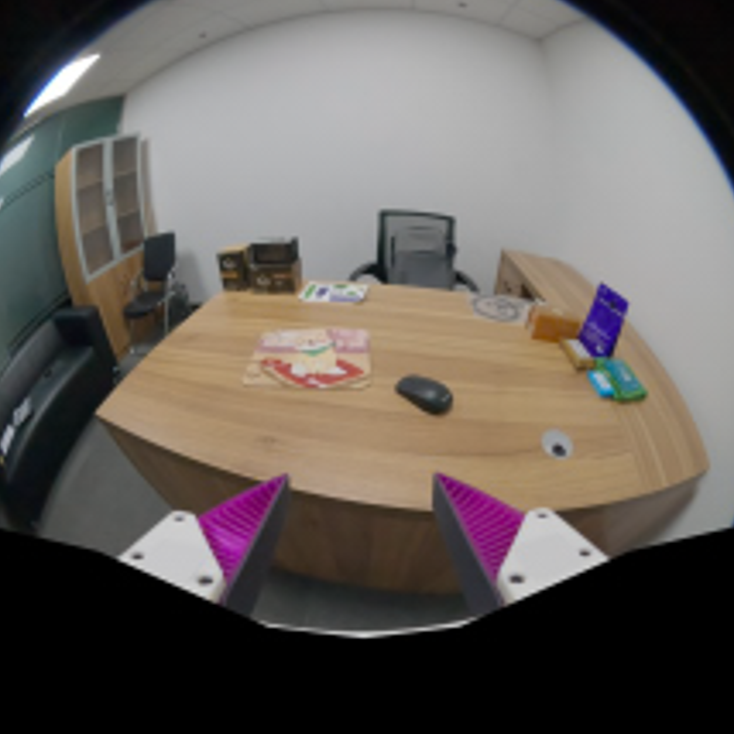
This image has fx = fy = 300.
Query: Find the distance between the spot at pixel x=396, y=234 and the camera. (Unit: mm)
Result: Somewhere near 1447 millimeters.
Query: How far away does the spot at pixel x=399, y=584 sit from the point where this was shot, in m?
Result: I'd estimate 0.749 meters.
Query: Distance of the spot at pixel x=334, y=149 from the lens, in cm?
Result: I'd say 156.8 centimeters.
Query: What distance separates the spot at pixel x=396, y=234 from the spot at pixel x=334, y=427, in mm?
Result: I'd say 1251 millimeters.
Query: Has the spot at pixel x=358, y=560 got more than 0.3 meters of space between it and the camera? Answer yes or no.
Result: yes
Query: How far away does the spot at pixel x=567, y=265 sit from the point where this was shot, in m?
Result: Estimated at 1.370 meters.
